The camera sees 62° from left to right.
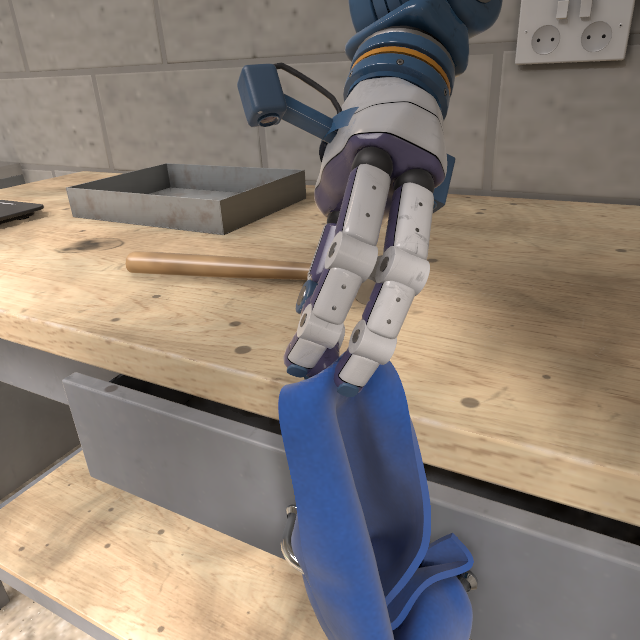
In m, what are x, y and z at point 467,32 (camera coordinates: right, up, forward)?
(0.083, 0.161, 0.298)

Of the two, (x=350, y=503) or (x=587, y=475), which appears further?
(x=587, y=475)

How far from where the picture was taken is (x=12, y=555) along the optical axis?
1081 millimetres

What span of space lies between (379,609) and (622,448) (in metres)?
0.171

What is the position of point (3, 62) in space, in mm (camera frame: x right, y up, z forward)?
(-793, 645, 1335)

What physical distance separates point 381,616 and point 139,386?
39.2 cm

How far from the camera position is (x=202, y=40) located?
1.046m

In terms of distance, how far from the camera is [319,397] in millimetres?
243

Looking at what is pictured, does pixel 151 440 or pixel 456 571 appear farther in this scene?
pixel 151 440

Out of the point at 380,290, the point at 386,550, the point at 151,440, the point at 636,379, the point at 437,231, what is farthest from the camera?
the point at 437,231

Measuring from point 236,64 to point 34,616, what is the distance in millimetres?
1292

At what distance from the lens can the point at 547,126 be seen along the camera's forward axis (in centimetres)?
82.5

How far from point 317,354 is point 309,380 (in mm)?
13

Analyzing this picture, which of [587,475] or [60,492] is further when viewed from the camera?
[60,492]

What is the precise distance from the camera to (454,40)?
0.952 ft

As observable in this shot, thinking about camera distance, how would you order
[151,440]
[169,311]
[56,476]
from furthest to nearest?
1. [56,476]
2. [169,311]
3. [151,440]

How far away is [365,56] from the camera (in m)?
0.286

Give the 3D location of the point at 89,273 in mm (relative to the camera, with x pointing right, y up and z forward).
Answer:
(-277, 56, 641)

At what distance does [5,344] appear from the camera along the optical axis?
2.254ft

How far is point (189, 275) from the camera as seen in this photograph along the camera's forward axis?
1.990 ft

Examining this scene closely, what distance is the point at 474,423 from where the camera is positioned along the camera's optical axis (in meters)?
0.344

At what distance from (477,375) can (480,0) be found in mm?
242

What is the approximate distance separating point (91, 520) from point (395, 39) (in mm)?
1181
